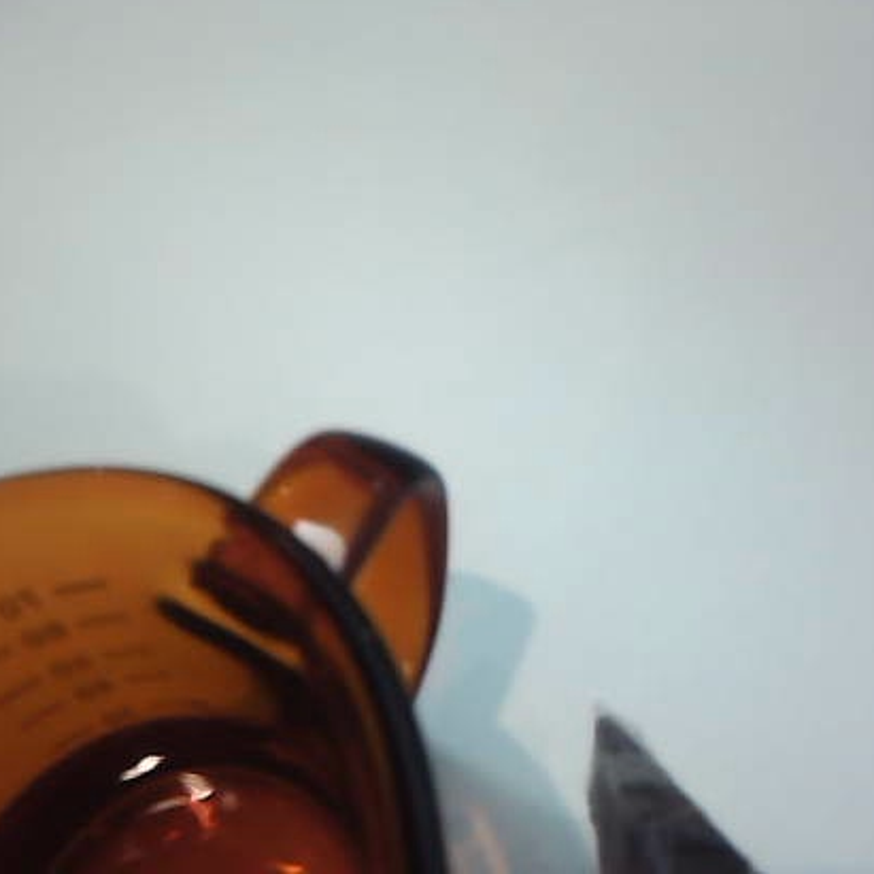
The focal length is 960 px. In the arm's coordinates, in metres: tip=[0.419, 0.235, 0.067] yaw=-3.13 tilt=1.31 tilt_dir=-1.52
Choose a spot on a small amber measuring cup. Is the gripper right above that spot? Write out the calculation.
Small amber measuring cup: at (75, 662)
Going straight down, the gripper lands at: (249, 737)
Gap right in the image ≈ -0.016 m
Gap up in the image ≈ 0.004 m
Image right, in the arm's axes = (cos(yaw), sin(yaw)) = (cos(-3.13), sin(-3.13)) = (-1.000, -0.012)
Image up, in the arm's axes = (-sin(yaw), cos(yaw)) = (0.012, -1.000)
Move = gap right × image right + gap up × image up = -0.016 × (-1.000, -0.012) + 0.004 × (0.012, -1.000) = (0.016, -0.004) m
Target = tip + move = (0.419, 0.235) + (0.016, -0.004) = (0.435, 0.231) m
Length of the move = √(0.016² + (-0.004)²) = 0.016 m
Lined up (within 0.02 m)? 0.016 < 0.02, so yes
